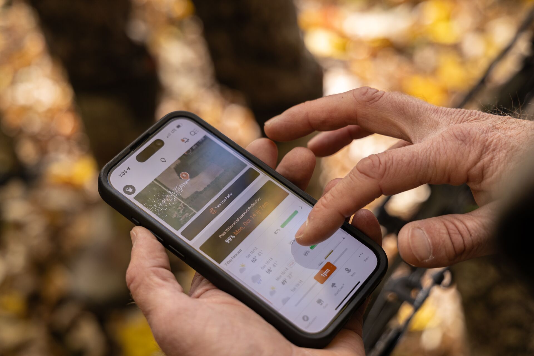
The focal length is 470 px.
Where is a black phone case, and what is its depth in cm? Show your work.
Location: (220, 273)
Edges: (109, 162), (350, 316)
Apparent size = sqrt((350 - 109)^2 + (316 - 162)^2) = 286 px
Real size ≈ 13.6 cm
Distance = focal length * real size / apparent size = 470 * 13.6 / 286 = 22.3 cm
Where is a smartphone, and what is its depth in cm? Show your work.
Location: (241, 227)
Edges: (126, 148), (354, 308)
Apparent size = sqrt((354 - 126)^2 + (308 - 148)^2) = 279 px
Real size ≈ 13.7 cm
Distance = focal length * real size / apparent size = 470 * 13.7 / 279 = 23.1 cm
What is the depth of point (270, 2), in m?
0.301
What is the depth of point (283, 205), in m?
0.244
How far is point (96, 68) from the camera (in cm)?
32.4
